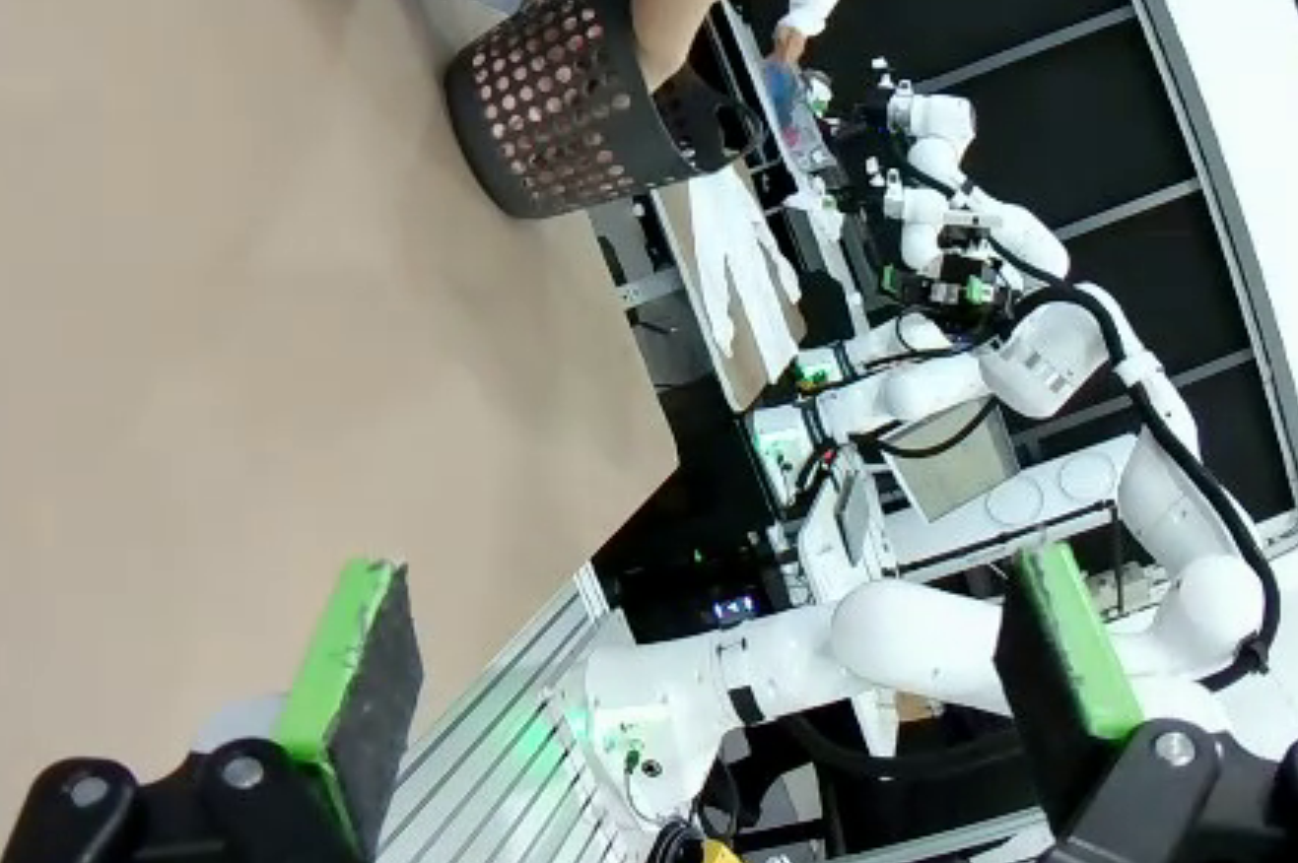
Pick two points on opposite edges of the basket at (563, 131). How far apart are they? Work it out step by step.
Real span ≈ 20.8 cm
Edges: (513, 15), (647, 188)
Span in pixels = √((647 - 513)² + (188 - 15)²) = 219 px
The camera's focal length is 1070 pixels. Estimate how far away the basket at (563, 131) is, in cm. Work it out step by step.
Distance from the camera = focal length · real span / span in pixels = 1070 · 20.8 / 219 = 101.6 cm
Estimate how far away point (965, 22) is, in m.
4.154
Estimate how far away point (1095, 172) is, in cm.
414.0
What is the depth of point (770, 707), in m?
1.057
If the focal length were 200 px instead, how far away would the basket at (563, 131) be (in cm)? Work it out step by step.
Distance from the camera = focal length · real span / span in pixels = 200 · 20.8 / 219 = 19.0 cm
